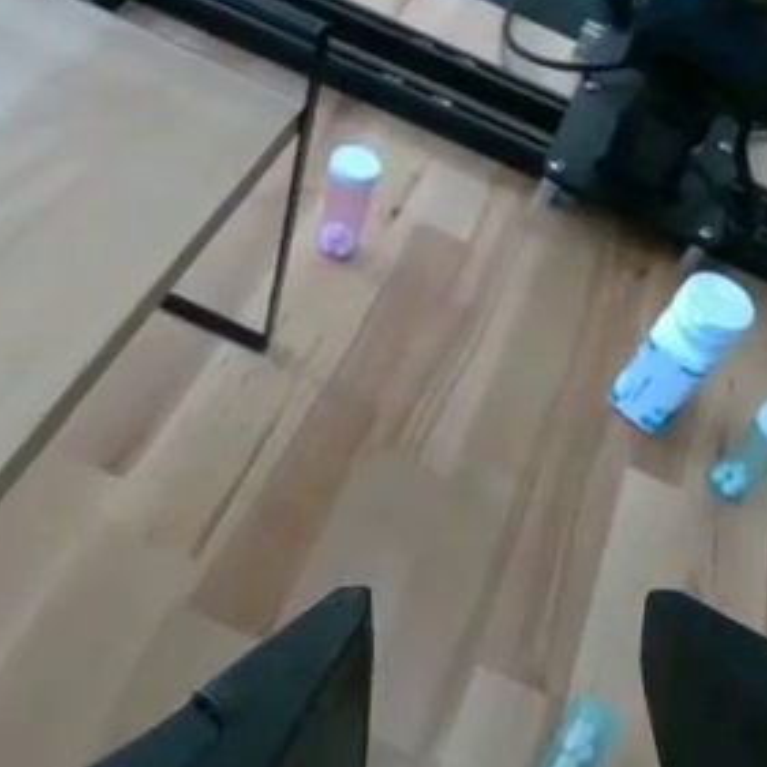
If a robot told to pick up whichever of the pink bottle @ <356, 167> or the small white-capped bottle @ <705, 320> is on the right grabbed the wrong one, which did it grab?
The pink bottle.

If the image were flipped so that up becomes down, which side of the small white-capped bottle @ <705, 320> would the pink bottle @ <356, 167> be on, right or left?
Left.

